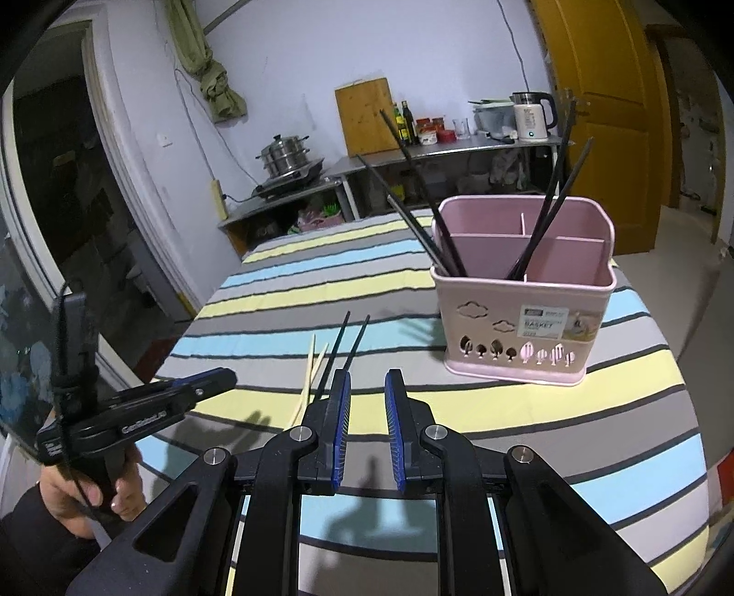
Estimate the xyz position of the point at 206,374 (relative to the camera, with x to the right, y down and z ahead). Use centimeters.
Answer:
(-12.9, 5.5, 20.1)

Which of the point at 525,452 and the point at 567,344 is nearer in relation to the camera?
the point at 525,452

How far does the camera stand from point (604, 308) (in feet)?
0.491

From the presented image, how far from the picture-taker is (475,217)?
248 millimetres

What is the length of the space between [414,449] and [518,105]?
1.371 m

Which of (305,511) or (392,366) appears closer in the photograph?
(305,511)

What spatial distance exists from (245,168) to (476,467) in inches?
78.41

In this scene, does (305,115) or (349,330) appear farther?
(305,115)

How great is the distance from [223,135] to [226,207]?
1.770 ft

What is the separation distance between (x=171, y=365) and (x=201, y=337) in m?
0.080

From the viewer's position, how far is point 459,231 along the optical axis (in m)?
0.258

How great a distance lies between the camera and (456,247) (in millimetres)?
228

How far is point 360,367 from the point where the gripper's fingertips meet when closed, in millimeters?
178

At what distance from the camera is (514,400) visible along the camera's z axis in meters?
0.216

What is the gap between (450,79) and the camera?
1.124 meters

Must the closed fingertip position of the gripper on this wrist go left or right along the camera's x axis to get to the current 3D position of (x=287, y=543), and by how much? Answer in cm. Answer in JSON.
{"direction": "left", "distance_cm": 1.7}

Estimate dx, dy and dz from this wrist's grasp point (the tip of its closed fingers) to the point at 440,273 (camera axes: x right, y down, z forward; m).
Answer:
(0.060, -0.064, 0.094)

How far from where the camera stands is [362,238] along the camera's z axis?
56.9cm

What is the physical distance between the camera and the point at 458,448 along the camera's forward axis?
2.74 inches

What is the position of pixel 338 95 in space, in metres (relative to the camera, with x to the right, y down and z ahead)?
(-0.146, -1.208, 1.276)

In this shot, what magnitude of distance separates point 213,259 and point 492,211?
4.851ft

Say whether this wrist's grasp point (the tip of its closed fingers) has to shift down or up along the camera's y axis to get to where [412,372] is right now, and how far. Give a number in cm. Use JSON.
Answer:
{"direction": "down", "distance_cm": 3.0}

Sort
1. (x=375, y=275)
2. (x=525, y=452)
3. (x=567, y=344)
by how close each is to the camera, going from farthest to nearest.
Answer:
(x=375, y=275) > (x=567, y=344) > (x=525, y=452)

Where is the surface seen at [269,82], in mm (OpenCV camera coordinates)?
(-582, -1376, 1244)

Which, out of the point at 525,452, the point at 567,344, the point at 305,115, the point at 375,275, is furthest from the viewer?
the point at 305,115

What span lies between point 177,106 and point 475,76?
1648 millimetres

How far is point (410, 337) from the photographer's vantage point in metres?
0.316
